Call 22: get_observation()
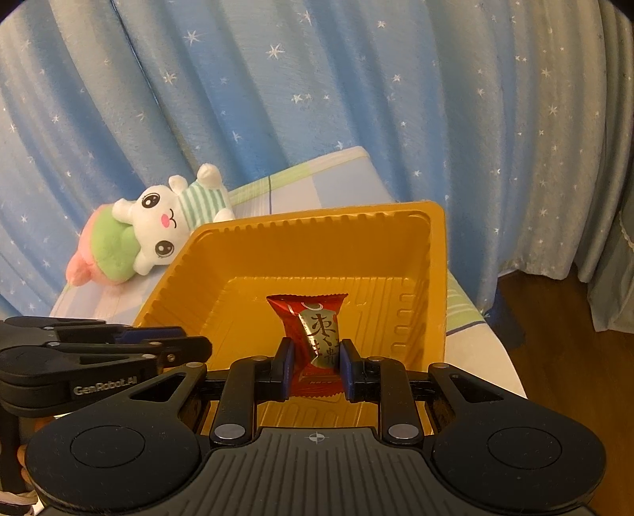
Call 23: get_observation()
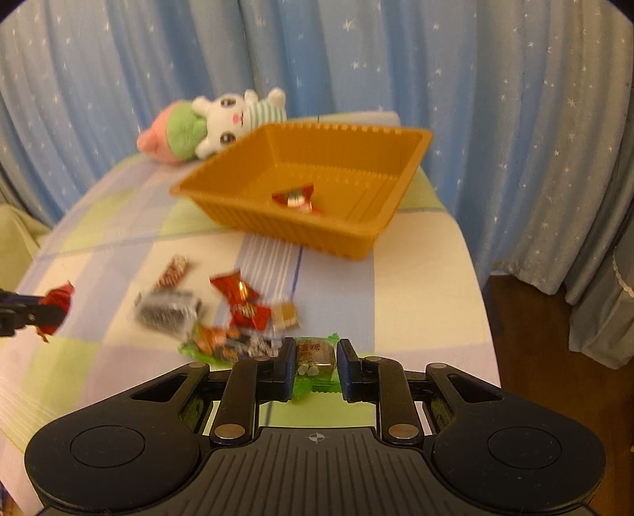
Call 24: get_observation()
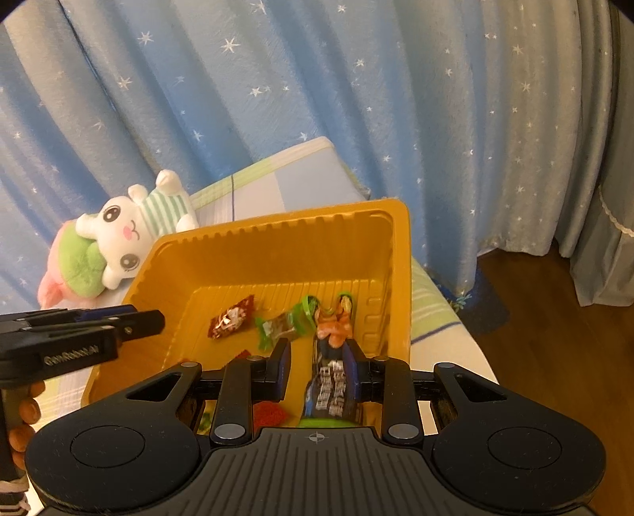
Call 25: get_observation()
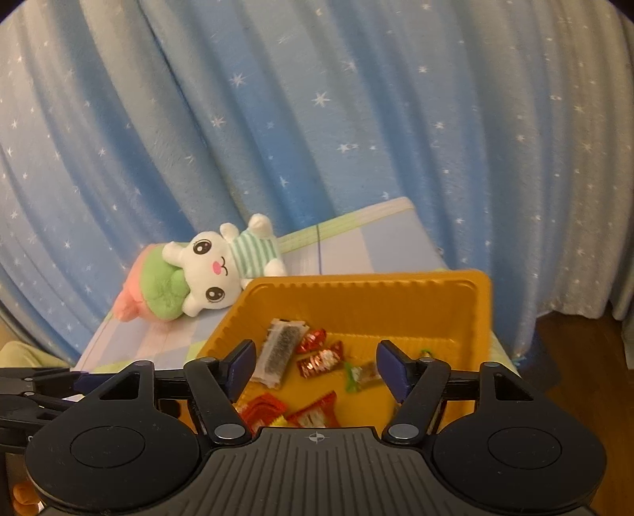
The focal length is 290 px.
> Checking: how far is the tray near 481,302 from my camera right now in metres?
~0.205 meters.
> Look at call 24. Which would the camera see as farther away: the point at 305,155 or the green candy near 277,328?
The point at 305,155.
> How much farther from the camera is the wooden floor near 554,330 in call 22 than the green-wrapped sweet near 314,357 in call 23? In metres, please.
0.702 meters.
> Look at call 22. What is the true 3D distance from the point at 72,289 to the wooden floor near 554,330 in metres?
~1.529 meters.
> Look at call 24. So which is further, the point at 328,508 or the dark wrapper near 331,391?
The dark wrapper near 331,391.
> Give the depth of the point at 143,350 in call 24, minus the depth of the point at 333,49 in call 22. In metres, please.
-0.187 meters.
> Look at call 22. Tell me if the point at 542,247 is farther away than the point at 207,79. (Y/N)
Y.
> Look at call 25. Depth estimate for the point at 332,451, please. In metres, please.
~0.052 meters.
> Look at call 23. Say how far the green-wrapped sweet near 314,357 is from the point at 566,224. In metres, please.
~1.170 meters.
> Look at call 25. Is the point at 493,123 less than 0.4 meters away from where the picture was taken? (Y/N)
N.
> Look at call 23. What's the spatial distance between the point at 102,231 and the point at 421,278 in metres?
~0.528 meters.
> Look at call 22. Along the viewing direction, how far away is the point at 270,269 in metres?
~0.323 meters.
